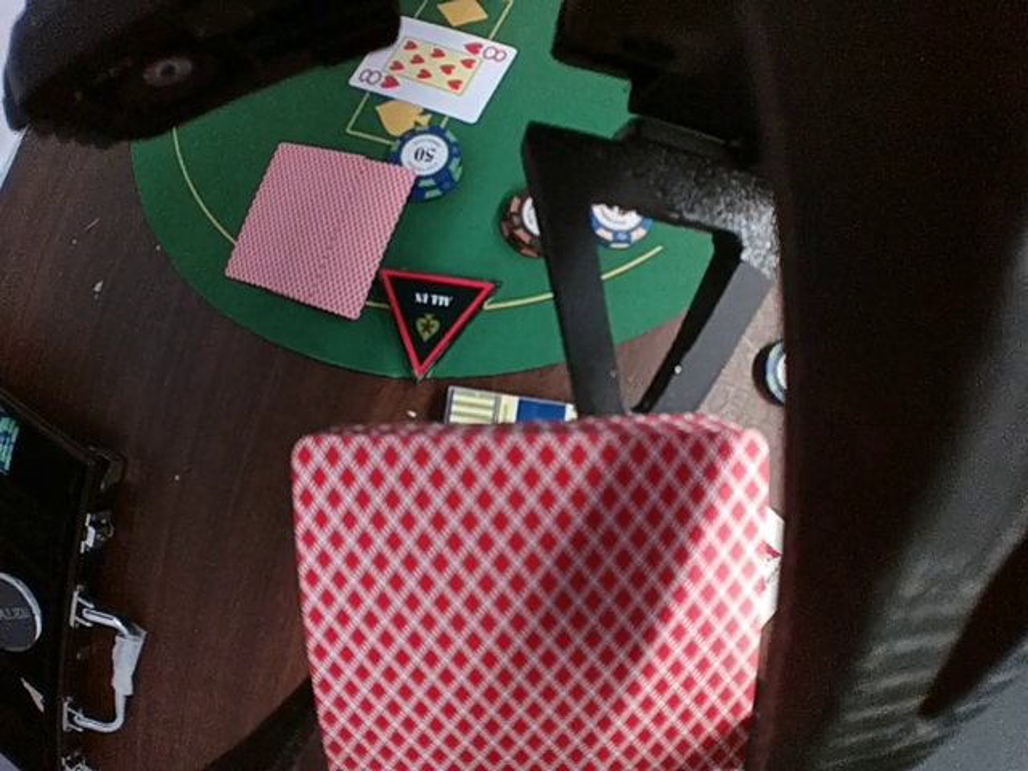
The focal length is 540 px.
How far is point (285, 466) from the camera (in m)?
0.28
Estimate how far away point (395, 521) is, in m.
0.07
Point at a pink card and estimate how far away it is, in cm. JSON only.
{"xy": [326, 209], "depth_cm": 27.5}
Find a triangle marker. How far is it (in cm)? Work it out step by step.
Pixel: (434, 305)
Opposite edges: (428, 371), (439, 275)
Span in pixels = √((439 - 428)² + (371 - 275)²) = 97 px
Real span ≈ 5.0 cm
Distance from the camera = focal length × real span / span in pixels = 540 × 5.0 / 97 = 27.8 cm
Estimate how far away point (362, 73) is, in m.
0.28
